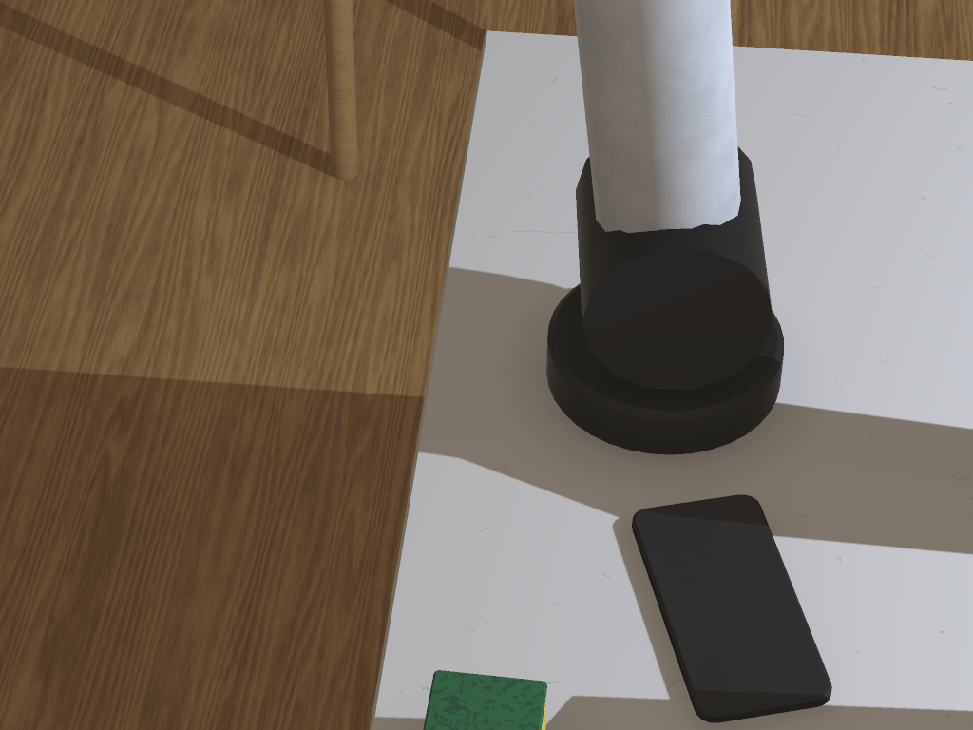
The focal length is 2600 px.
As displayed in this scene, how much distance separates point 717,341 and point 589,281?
0.262ft

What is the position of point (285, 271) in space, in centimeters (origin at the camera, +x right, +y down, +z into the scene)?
(-19.9, -9.3, 256.6)

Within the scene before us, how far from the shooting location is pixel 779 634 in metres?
1.37

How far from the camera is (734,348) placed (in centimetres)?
143.9

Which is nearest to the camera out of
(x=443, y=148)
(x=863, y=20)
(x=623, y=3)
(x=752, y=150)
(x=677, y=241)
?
(x=623, y=3)

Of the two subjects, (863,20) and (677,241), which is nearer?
(677,241)

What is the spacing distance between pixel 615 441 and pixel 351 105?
119.0 centimetres

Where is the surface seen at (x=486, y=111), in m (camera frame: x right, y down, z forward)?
(0.000, -0.168, 1.720)

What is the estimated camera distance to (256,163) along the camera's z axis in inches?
105.99

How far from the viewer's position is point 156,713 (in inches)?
84.77

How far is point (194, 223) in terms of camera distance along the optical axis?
2.62m

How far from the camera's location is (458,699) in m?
1.30

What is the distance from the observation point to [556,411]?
1510 mm

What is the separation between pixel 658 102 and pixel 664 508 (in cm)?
23.6

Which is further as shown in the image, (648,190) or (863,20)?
(863,20)

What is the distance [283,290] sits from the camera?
2545 millimetres

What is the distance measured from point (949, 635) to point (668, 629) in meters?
0.15

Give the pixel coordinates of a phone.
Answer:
(730, 609)
